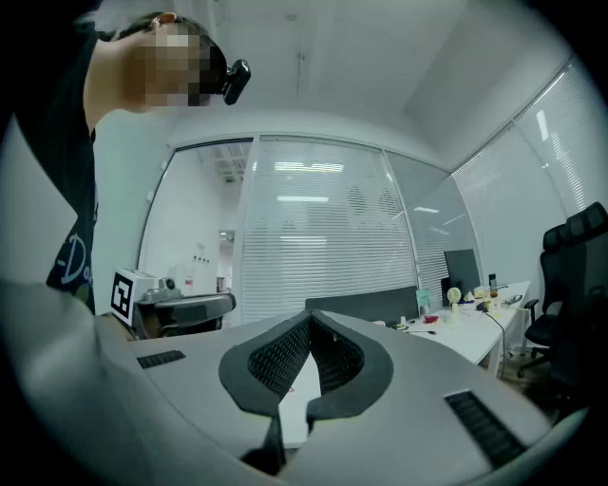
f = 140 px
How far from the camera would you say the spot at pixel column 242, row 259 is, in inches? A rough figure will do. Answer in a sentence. The range from the camera to the spot at pixel column 242, row 259 is 33 in.
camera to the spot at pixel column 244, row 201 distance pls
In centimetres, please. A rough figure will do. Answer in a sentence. Measured from the camera, the spot at pixel column 244, row 201 is 96 cm away.
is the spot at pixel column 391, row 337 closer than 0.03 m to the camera nope
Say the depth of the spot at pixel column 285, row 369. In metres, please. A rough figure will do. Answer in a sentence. The spot at pixel column 285, row 369 lies at roughly 0.07 m from the camera.
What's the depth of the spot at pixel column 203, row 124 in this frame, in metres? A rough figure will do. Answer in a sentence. The estimated depth of the spot at pixel column 203, row 124 from the camera is 1.27 m.
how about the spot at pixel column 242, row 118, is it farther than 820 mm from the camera yep
